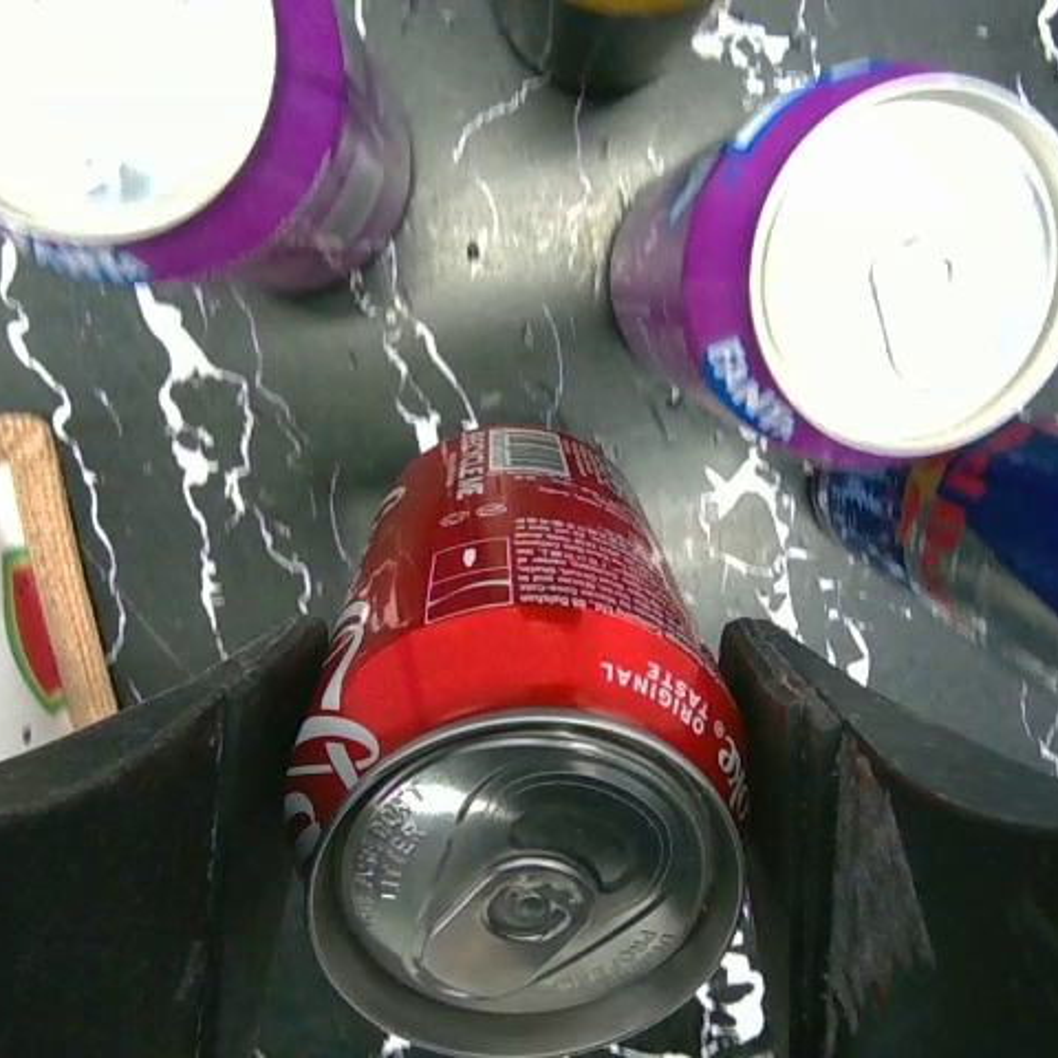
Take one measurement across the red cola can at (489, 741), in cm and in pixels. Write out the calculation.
Physical span ≈ 5.6 cm
Opposite edges: (296, 741), (741, 741)
Span in pixels = 741 - 296 = 445 px
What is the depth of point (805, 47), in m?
0.226
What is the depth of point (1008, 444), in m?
0.172
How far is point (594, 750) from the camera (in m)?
0.098
